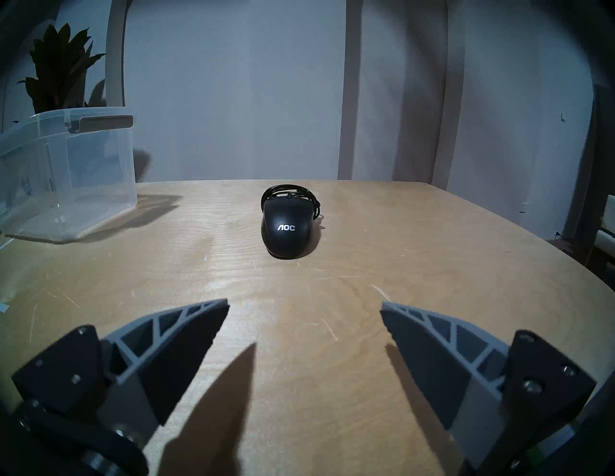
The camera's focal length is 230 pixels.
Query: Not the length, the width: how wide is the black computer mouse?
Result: 53 millimeters
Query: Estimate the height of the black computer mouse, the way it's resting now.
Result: 44 millimeters
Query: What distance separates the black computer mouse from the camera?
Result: 246 millimeters
